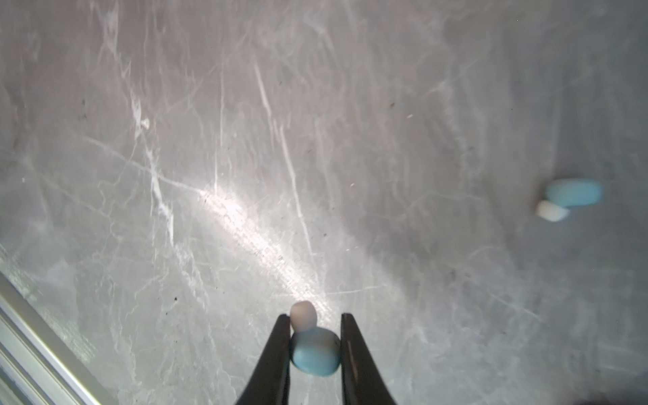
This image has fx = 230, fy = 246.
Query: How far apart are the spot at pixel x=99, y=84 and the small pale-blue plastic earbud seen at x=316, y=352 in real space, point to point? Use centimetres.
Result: 22.4 centimetres
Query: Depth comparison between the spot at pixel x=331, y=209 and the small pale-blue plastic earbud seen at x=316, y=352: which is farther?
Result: the spot at pixel x=331, y=209
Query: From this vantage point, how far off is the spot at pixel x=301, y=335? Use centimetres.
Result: 9.1 centimetres
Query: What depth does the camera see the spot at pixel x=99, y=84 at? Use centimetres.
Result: 16.8 centimetres
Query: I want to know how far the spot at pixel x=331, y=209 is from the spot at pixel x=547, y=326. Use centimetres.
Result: 14.8 centimetres
